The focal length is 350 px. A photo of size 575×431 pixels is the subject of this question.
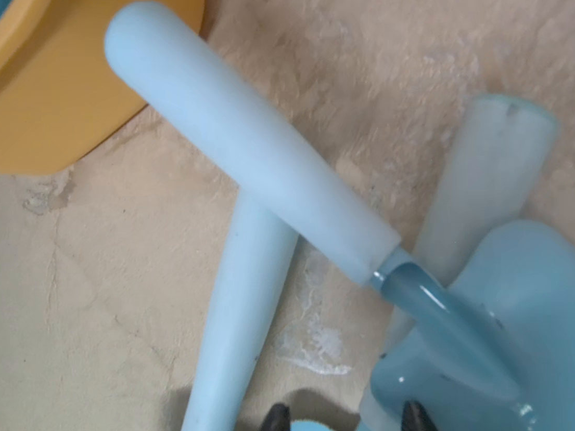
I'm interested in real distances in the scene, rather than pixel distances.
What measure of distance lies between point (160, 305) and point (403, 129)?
0.13 m

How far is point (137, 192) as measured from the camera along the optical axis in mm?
187

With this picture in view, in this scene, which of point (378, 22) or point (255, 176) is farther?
point (378, 22)

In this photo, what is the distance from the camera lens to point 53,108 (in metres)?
0.15

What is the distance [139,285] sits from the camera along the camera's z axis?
0.602 feet

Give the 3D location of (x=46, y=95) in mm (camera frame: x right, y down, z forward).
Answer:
(-84, -39, 143)

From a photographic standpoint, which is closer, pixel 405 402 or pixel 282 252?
pixel 405 402

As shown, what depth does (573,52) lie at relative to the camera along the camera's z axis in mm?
98

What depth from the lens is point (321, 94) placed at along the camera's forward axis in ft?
0.46

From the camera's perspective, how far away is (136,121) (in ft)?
0.62

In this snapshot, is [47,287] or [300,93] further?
[47,287]

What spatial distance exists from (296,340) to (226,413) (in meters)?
0.04

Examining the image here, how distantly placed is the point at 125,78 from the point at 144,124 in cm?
9.0

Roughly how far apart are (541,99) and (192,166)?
0.462ft

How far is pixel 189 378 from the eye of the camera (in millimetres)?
167

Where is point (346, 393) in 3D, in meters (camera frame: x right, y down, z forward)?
(0.023, 0.064, 0.130)

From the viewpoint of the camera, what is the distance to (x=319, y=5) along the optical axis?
0.464 ft
